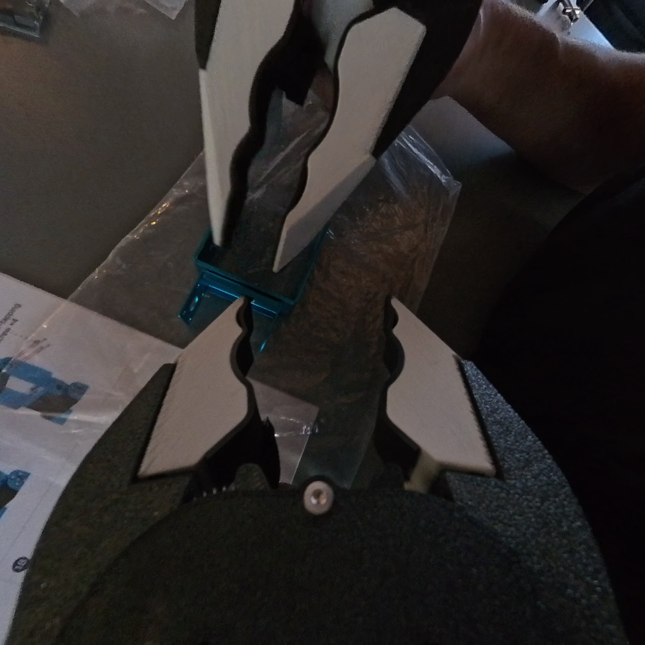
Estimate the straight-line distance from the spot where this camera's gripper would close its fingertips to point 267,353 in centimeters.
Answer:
4.6

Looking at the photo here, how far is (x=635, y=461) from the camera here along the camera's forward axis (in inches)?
4.69

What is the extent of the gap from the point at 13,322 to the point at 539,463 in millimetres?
207

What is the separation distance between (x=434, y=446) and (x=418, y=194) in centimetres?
21.2

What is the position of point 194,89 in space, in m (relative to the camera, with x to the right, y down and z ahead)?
(-0.087, -0.158, 0.183)

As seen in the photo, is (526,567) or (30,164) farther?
(30,164)

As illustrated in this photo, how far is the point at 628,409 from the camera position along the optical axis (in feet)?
0.415

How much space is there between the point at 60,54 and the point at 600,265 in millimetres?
346

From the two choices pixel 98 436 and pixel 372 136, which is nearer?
pixel 372 136

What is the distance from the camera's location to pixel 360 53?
0.095 meters

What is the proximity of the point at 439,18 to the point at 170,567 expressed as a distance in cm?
16.2

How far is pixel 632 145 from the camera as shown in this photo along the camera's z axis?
235 millimetres

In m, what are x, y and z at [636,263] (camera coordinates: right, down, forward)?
(0.169, -0.032, 0.146)

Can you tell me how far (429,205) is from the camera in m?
0.221

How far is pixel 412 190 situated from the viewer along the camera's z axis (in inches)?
8.66

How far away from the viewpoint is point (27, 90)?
152 millimetres

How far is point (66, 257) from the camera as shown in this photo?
0.139 m

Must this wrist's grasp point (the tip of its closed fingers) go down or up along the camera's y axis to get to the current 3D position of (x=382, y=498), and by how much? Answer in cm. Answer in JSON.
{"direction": "down", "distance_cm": 4.8}

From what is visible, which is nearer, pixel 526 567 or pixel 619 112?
pixel 526 567

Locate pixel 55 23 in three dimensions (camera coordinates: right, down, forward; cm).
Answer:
(-16.3, -18.2, 16.5)

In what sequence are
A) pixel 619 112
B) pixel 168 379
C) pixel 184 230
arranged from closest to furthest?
pixel 168 379, pixel 184 230, pixel 619 112

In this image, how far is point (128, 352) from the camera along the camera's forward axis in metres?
0.137

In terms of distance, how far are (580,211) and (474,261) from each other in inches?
3.19

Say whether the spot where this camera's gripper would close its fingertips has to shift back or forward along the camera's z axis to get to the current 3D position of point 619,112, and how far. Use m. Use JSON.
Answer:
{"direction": "forward", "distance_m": 0.071}

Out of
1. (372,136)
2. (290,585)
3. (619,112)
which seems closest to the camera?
(290,585)

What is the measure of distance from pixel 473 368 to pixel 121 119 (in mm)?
232

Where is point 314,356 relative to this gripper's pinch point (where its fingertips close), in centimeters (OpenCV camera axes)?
(-0.5, 3.5, 1.2)
